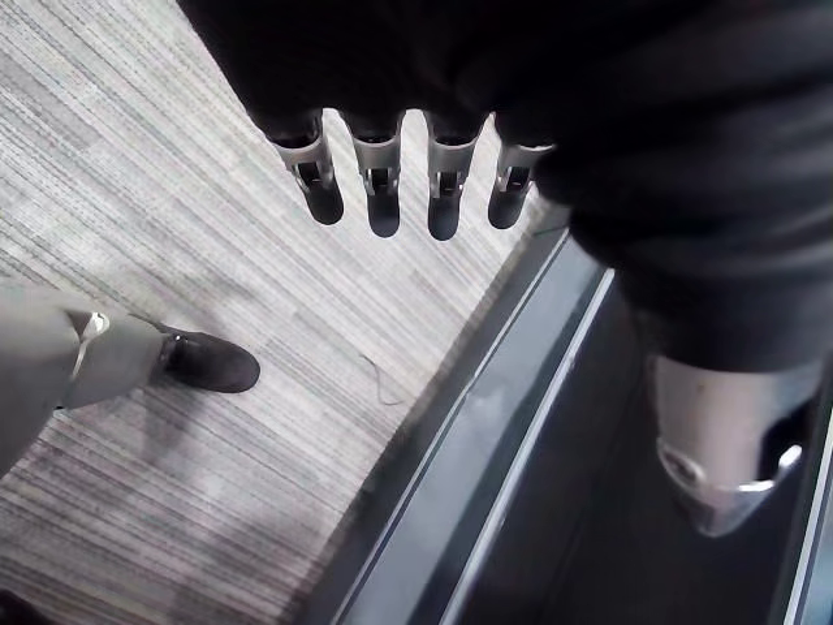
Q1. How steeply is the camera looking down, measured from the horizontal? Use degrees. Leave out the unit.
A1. 60

